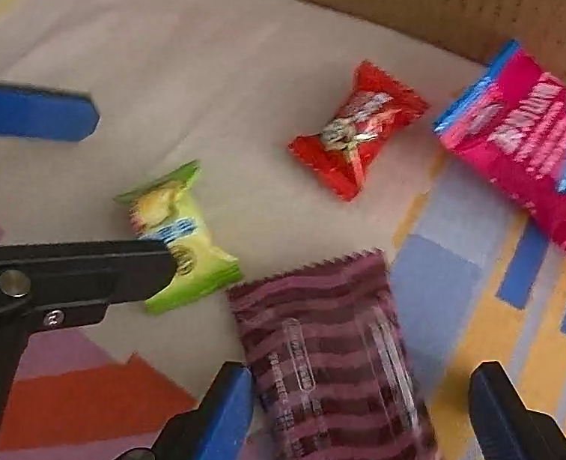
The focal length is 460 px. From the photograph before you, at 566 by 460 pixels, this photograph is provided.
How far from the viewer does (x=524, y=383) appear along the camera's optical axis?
0.371 ft

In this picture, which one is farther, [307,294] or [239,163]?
[239,163]

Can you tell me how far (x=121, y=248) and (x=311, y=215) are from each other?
2.43 inches

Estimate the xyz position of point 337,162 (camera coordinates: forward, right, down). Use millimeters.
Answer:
(142, 17, -21)

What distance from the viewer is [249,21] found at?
186 mm

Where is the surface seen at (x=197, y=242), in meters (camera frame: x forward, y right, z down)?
(0.131, -0.025, 0.003)

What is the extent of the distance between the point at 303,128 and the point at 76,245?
0.090 metres

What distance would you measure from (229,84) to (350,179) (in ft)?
0.215

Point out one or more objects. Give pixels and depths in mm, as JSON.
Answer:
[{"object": "purple striped packet", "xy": [355, 405], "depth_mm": 111}, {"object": "green candy", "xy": [183, 240], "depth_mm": 131}, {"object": "red candy", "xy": [358, 132], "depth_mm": 137}, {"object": "pink packet", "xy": [549, 173], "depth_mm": 114}]

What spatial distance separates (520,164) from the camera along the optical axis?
0.384 feet

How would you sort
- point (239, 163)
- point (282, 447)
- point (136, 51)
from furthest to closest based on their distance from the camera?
point (136, 51) > point (239, 163) > point (282, 447)

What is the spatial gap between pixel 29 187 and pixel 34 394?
80 millimetres

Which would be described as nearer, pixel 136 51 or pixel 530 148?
pixel 530 148

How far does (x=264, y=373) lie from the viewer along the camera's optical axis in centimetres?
11.9

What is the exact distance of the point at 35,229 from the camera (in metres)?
0.157

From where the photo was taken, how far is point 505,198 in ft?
0.451

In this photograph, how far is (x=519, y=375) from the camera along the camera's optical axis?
114 millimetres

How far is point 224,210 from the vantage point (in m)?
0.149
